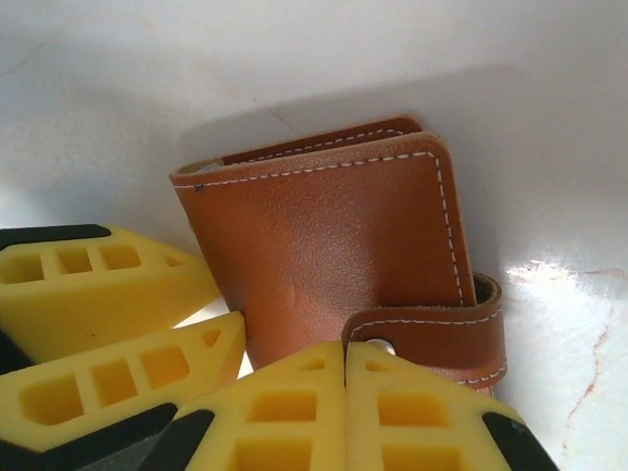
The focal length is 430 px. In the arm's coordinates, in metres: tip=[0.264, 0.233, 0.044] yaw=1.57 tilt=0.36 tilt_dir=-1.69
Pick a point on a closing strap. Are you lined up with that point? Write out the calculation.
Closing strap: at (441, 324)
Where the gripper would land: (355, 346)
Gap right in the image ≈ 0.018 m
Gap up in the image ≈ 0.009 m
Image right, in the arm's axes = (cos(yaw), sin(yaw)) = (cos(1.57), sin(1.57)) = (0.001, 1.000)
Image up, in the arm's axes = (-sin(yaw), cos(yaw)) = (-1.000, 0.001)
Move = gap right * image right + gap up * image up = 0.018 * (0.001, 1.000) + 0.009 * (-1.000, 0.001) = (-0.009, 0.018) m
Target = tip + move = (0.264, 0.233) + (-0.009, 0.018) = (0.255, 0.251) m
Length of the move = sqrt((-0.009)^2 + 0.018^2) = 0.02012 m
Lined up (within 0.02 m)? 0.02012 >= 0.02, so no
